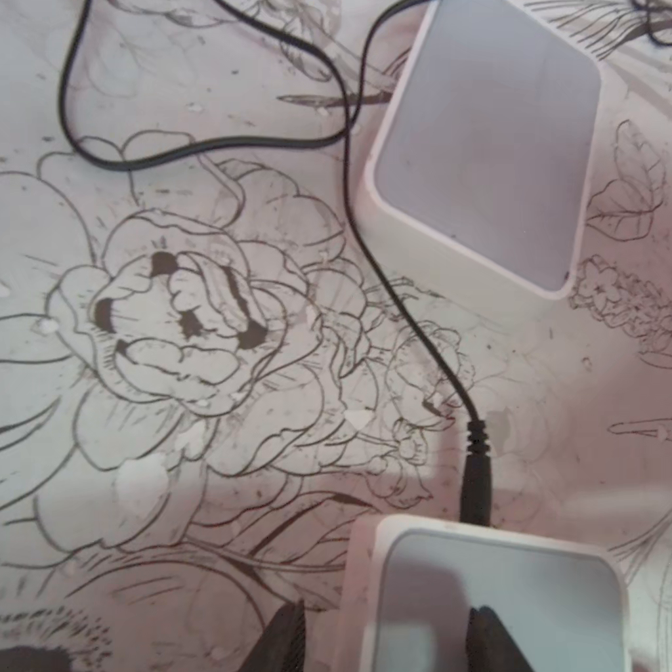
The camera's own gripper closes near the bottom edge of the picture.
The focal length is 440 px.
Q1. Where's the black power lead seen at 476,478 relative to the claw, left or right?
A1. right

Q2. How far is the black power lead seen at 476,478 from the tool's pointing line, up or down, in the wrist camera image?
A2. 1.1 cm up

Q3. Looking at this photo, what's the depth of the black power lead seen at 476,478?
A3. about 12.1 cm

